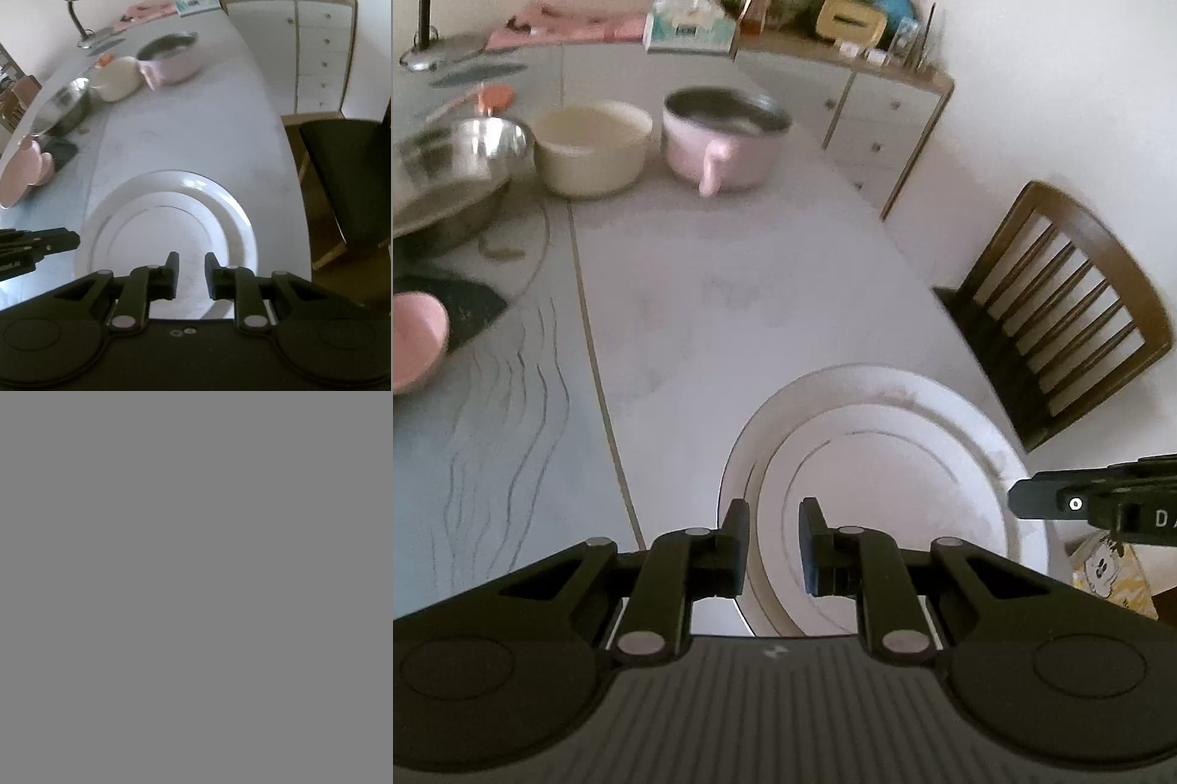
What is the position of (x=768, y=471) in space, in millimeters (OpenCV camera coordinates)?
(-8, 41, 229)

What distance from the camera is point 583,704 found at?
0.139ft

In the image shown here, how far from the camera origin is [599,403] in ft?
0.813

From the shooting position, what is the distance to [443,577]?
16.6 cm

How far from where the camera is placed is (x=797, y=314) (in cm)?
33.1

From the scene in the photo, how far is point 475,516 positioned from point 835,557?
0.648ft

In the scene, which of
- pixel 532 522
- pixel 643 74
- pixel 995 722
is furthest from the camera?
pixel 643 74

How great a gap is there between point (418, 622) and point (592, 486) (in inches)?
6.96

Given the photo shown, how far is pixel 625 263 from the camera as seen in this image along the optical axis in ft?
1.028

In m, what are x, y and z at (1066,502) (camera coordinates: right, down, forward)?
(0.126, 0.048, 0.170)

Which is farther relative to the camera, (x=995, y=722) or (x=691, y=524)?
(x=691, y=524)

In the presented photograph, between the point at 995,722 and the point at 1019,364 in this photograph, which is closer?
the point at 995,722

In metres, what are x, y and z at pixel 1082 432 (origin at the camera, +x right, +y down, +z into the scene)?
(0.678, 0.087, 0.862)

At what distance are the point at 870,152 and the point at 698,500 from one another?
111.1cm

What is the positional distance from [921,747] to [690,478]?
0.214 metres

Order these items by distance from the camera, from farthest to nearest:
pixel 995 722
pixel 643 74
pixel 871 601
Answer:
pixel 643 74 → pixel 871 601 → pixel 995 722

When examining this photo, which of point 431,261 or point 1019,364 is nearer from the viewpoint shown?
point 431,261

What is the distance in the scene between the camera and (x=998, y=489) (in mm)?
264

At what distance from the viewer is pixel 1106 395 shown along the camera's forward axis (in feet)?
2.412

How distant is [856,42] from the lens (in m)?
0.877

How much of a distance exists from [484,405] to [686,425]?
124 millimetres

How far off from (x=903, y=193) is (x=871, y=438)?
1.183 metres

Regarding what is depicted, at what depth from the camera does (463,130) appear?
28.5 centimetres
